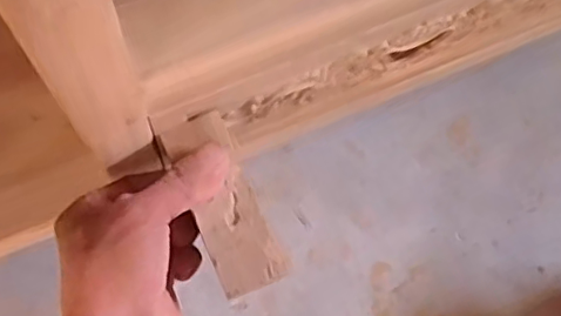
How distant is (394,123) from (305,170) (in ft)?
0.296

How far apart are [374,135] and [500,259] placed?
149mm

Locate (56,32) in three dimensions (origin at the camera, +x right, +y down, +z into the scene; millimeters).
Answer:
(-80, -45, 233)

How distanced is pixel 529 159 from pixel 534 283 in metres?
0.110

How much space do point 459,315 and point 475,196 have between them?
4.08 inches

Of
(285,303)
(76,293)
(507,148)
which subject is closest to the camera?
(76,293)

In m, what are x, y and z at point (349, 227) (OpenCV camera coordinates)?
(0.058, 0.059, 0.565)

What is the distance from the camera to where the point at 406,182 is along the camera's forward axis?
58.1 centimetres

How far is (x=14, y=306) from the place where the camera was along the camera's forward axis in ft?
1.758

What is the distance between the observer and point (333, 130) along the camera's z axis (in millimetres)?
585

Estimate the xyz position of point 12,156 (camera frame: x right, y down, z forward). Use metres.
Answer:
(-0.202, -0.001, 0.482)

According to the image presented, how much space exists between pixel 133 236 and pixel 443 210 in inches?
12.80

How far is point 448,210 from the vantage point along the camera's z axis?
580 millimetres

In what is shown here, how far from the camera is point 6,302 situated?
1.749 ft

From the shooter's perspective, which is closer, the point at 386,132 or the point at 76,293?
the point at 76,293

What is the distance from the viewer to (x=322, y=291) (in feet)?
1.803

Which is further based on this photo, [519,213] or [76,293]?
[519,213]

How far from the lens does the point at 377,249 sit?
56.2cm

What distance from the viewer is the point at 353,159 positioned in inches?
22.83

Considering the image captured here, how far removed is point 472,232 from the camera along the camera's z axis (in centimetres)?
57.8

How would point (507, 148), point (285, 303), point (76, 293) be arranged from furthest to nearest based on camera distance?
1. point (507, 148)
2. point (285, 303)
3. point (76, 293)

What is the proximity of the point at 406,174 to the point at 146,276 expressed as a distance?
0.307 m

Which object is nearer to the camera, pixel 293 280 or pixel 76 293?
pixel 76 293
